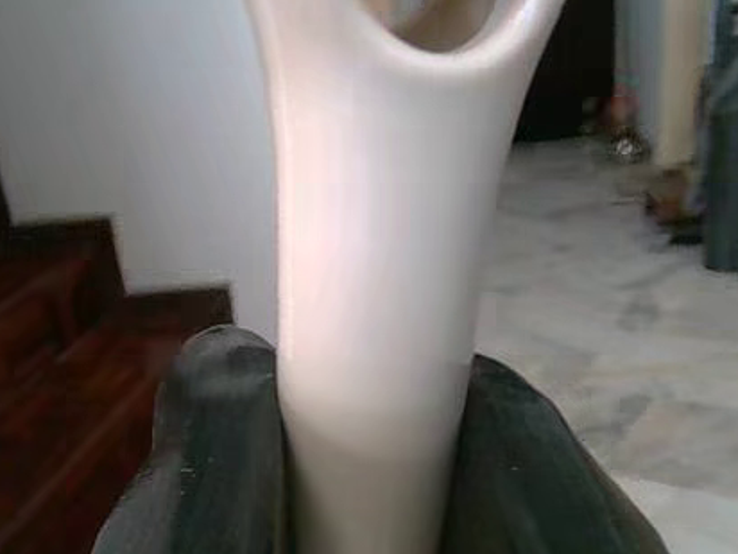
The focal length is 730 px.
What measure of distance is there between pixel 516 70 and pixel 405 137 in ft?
0.04

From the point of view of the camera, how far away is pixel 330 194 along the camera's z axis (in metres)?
0.07

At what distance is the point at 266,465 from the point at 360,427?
1.0 cm

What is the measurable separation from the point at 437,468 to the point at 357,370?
16mm

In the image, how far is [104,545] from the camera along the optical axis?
0.06 metres

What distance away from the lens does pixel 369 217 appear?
0.06 meters

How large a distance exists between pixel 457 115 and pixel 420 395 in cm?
2.6

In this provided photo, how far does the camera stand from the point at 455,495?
3.15 inches

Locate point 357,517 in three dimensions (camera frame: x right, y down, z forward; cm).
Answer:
(-0.1, 2.6, 7.6)

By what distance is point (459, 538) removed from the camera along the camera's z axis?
0.254 feet

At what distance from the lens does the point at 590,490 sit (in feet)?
0.22

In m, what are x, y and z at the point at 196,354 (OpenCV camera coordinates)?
(-0.021, 0.009, 0.086)

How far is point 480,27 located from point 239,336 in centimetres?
4.5

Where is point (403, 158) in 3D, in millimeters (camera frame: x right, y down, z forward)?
(3, -10, 63)

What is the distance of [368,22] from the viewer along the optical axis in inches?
2.34

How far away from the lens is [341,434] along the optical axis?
0.236 ft

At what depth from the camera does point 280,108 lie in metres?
0.07
